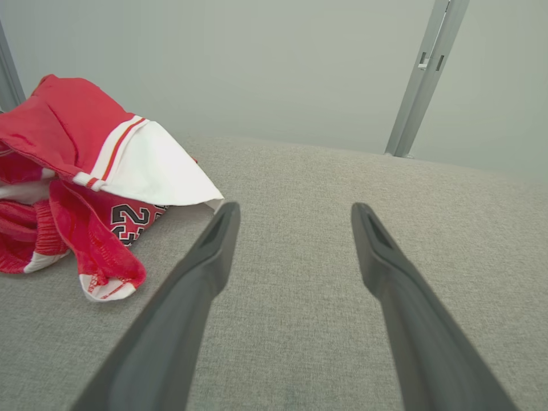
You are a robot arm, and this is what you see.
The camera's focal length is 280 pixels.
The slotted metal rail near <424, 79> has a depth from the camera of 25.2in.
Pixel <185, 198> has a depth from the camera of 9.9in.
Pixel <20, 179> has a depth from the camera of 8.1in.
Pixel <180, 92> has a depth from the camera of 27.2in.
Pixel <351, 71> has a depth from the camera of 25.2in.
Pixel <41, 395> has a depth from the camera of 6.2in.
